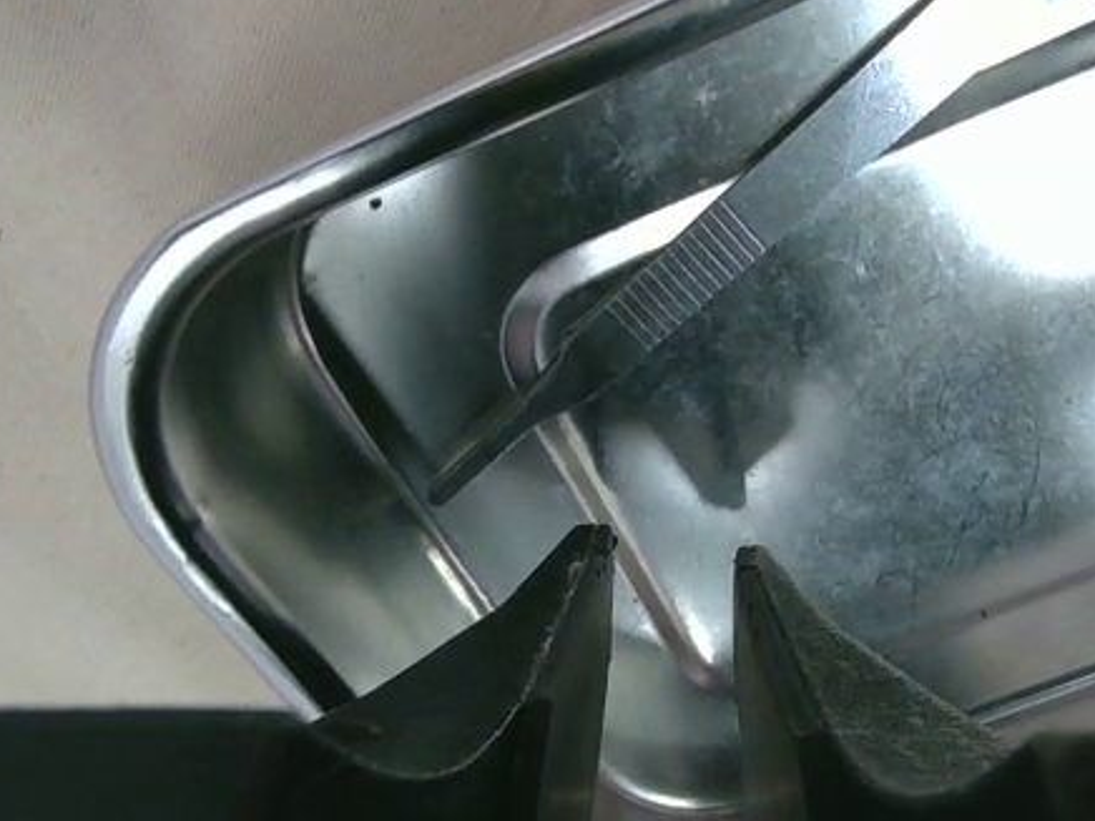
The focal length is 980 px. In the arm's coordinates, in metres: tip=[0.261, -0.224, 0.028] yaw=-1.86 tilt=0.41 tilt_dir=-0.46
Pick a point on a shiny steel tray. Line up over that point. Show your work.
Shiny steel tray: at (1091, 402)
Going straight down, the gripper lands at: (663, 503)
Offset right in the picture ≈ 0.070 m
Offset up in the picture ≈ 0.018 m
Picture right, in the arm's axes = (cos(yaw), sin(yaw)) = (cos(-1.86), sin(-1.86)) = (-0.285, -0.958)
Picture up, in the arm's axes = (-sin(yaw), cos(yaw)) = (0.958, -0.285)
Move = offset right × picture right + offset up × picture up = 0.070 × (-0.285, -0.958) + 0.018 × (0.958, -0.285) = (-0.003, -0.072) m
Goal = tip + move = (0.261, -0.224) + (-0.003, -0.072) = (0.258, -0.296) m
Distance to move = √((-0.003)² + (-0.072)²) = 0.072 m
Lined up to begin with (within 0.02 m)? 0.072 ≥ 0.02, so no
